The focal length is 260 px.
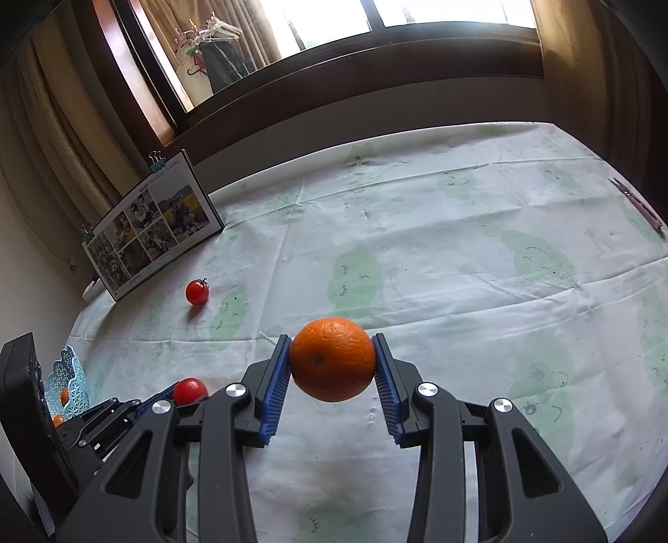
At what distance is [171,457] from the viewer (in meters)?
0.05

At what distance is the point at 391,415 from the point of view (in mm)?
72

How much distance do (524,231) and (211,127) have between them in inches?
30.46

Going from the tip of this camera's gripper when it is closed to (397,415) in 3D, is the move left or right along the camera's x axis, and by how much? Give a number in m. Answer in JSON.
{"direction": "right", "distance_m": 0.019}

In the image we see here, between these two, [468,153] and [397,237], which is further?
[468,153]

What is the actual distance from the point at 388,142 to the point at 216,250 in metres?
0.29

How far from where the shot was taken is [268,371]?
88 mm

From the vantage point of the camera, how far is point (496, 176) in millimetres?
226

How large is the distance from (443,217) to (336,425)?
0.19 meters

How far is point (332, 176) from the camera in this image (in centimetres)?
34.0

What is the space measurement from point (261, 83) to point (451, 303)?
777 millimetres

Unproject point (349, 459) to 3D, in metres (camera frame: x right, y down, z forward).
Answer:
(0.010, 0.102, 0.115)

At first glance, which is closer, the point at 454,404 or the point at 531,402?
the point at 454,404

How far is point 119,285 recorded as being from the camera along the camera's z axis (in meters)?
0.36

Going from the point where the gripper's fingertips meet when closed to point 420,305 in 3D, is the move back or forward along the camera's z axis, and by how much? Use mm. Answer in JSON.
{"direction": "forward", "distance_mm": 38}

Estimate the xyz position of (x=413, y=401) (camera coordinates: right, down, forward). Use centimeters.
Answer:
(2.6, 4.0, 7.2)

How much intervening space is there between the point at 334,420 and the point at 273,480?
2.26 inches

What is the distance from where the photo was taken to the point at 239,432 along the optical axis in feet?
0.20

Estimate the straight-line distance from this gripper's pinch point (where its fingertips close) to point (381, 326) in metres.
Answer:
0.05

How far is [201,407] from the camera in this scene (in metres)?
0.07

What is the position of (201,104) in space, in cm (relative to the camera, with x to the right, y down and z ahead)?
(-44.0, -57.3, 63.5)

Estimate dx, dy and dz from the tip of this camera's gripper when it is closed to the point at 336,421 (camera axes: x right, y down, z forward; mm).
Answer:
(2, 50, 5)

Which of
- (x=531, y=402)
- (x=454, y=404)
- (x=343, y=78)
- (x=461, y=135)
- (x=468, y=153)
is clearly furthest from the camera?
(x=343, y=78)

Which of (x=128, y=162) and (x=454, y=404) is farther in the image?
(x=128, y=162)

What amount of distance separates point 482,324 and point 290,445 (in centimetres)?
14.2

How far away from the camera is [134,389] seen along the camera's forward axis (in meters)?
0.20

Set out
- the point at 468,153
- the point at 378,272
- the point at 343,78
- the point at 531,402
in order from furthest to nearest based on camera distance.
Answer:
1. the point at 343,78
2. the point at 468,153
3. the point at 378,272
4. the point at 531,402
